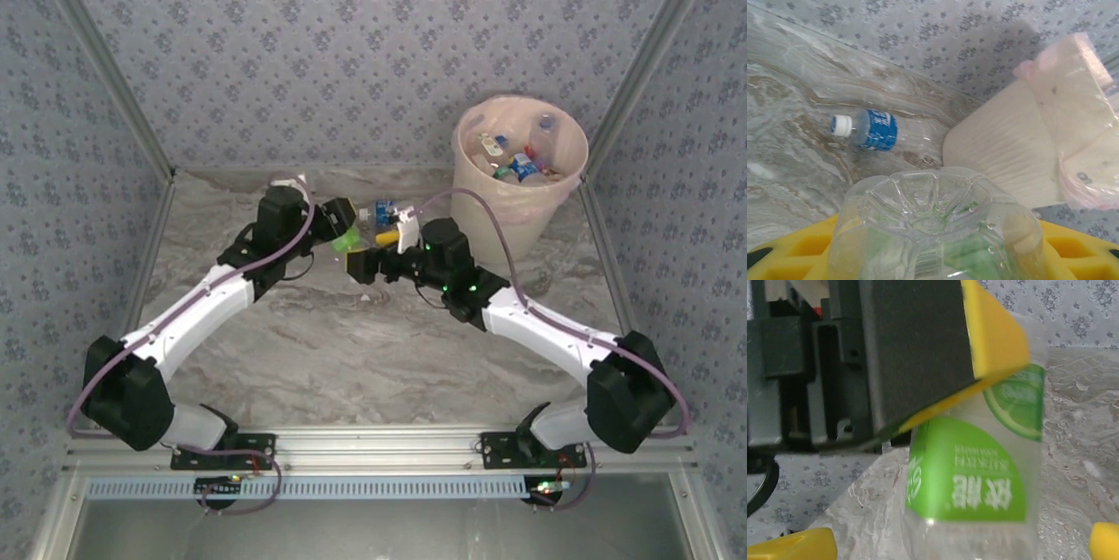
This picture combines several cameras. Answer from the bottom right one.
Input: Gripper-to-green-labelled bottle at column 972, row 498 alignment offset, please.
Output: Move 0.2 in to the right and 0.3 in up.
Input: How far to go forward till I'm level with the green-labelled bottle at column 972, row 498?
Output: Close to 0.5 in.
